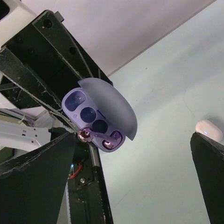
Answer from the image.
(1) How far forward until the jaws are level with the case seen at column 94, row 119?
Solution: I'd say 19 mm.
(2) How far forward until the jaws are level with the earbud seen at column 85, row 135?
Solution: I'd say 9 mm.
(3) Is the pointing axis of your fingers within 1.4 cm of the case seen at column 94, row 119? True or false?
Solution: False
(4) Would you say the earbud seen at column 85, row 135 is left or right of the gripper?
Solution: I'm going with left.
